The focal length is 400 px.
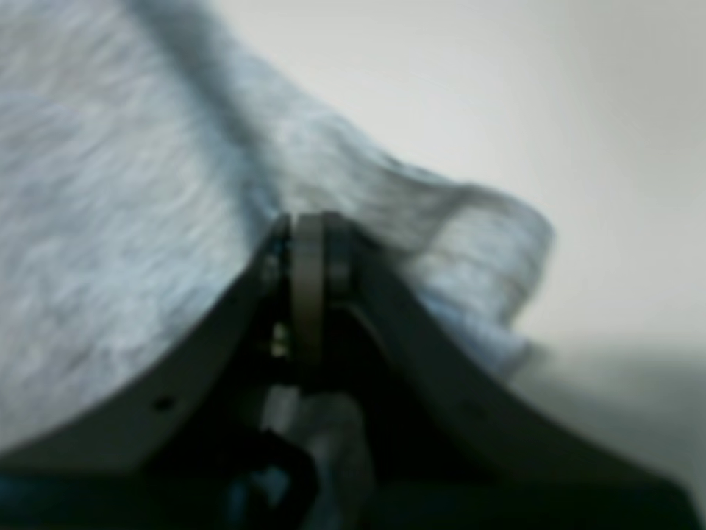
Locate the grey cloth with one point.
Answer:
[28, 221]

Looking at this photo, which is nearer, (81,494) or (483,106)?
(81,494)

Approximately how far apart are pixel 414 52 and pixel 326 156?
4.0 centimetres

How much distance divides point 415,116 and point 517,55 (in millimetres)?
32

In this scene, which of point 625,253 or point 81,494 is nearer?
point 81,494

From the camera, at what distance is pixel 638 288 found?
4.18 inches

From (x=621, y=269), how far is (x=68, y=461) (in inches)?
4.75

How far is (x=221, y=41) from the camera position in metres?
0.135

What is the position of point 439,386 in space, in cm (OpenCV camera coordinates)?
(1.3, 1.9, 6.4)

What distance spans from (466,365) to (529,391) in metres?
0.046

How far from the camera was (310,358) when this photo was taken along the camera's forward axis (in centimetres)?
9.5

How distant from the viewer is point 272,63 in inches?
5.13

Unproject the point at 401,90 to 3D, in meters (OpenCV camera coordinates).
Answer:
(0.014, -0.052, 0.122)

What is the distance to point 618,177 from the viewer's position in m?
0.111

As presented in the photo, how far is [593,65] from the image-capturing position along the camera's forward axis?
11.6cm

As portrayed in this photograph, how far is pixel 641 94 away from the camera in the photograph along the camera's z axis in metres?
0.113

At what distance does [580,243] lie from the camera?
0.109 meters
